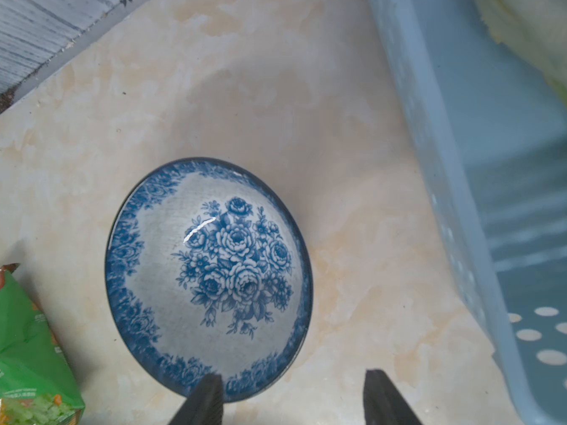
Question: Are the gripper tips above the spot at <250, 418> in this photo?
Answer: Yes.

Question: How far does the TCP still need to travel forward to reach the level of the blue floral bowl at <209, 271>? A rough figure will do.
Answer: The approach-axis offset between the TCP and the blue floral bowl at <209, 271> is 0.08 meters.

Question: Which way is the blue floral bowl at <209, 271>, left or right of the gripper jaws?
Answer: With the gripper as reference, the blue floral bowl at <209, 271> sits to the left.

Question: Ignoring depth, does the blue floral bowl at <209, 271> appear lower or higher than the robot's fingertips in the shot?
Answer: In the shot, the blue floral bowl at <209, 271> appears higher than the robot's fingertips.

